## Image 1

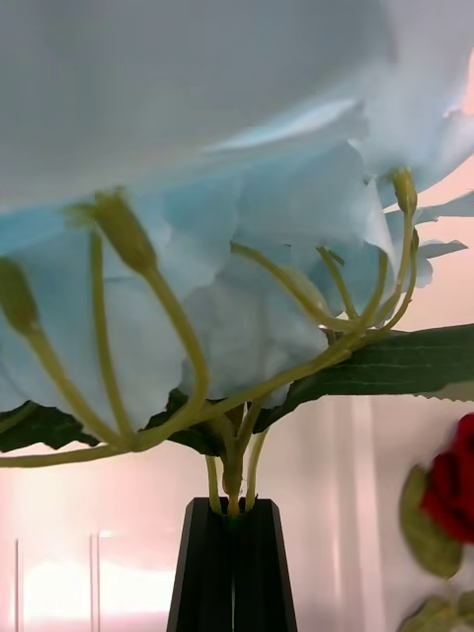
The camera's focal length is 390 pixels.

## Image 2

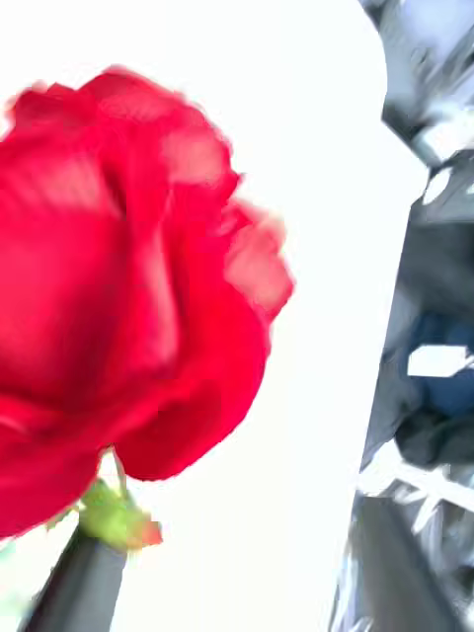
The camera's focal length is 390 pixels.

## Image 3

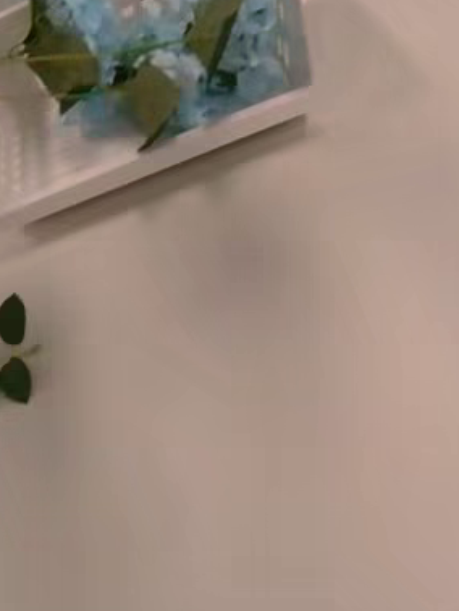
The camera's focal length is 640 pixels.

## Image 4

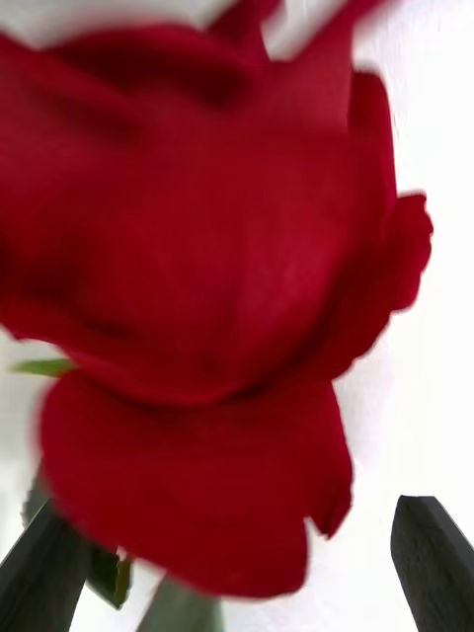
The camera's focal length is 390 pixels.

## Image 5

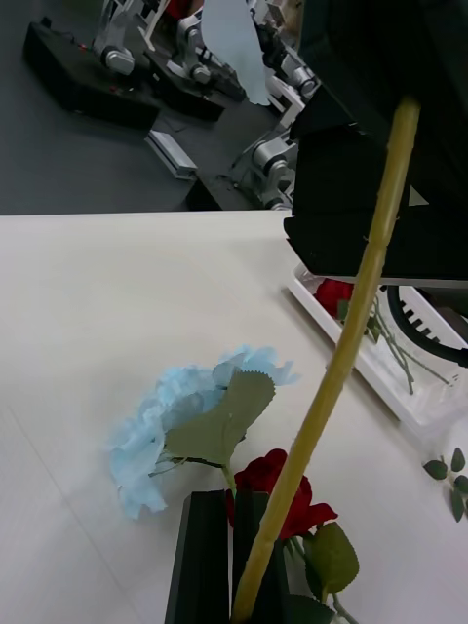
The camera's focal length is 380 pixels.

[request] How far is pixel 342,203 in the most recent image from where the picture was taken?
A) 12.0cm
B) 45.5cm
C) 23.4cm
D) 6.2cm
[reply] A) 12.0cm
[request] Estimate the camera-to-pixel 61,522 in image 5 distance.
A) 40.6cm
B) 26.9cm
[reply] B) 26.9cm
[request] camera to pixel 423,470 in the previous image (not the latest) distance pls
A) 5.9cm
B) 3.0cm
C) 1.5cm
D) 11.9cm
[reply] D) 11.9cm
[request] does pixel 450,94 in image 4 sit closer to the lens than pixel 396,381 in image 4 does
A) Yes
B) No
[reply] A) Yes
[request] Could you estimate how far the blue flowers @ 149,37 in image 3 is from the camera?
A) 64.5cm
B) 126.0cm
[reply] A) 64.5cm
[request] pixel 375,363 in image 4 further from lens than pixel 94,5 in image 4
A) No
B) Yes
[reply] B) Yes
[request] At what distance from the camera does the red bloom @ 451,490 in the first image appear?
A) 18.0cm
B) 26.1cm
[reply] B) 26.1cm
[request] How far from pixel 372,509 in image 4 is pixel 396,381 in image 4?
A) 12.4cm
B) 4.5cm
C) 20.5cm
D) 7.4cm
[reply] B) 4.5cm
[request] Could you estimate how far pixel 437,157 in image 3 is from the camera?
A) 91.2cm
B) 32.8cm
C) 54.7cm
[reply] C) 54.7cm
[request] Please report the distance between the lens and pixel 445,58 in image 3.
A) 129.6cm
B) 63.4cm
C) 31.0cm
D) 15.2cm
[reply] B) 63.4cm
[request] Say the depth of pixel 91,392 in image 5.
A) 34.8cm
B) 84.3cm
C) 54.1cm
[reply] A) 34.8cm
